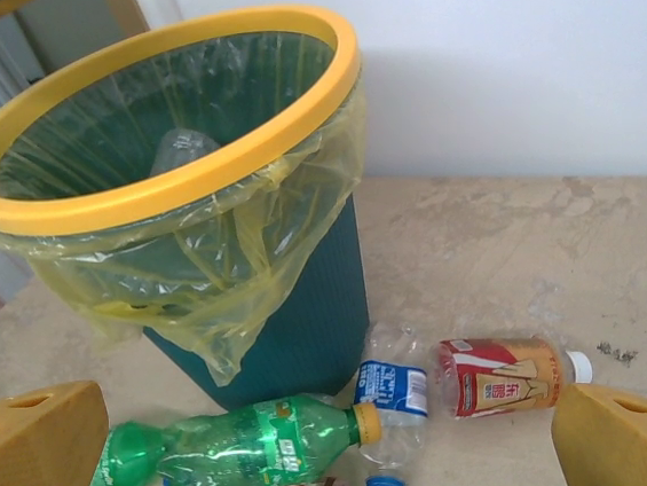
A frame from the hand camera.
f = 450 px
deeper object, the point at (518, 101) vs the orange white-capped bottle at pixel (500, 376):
point at (518, 101)
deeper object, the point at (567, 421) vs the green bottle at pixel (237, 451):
green bottle at pixel (237, 451)
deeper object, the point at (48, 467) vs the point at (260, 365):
point at (260, 365)
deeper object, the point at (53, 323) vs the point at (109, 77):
point at (53, 323)
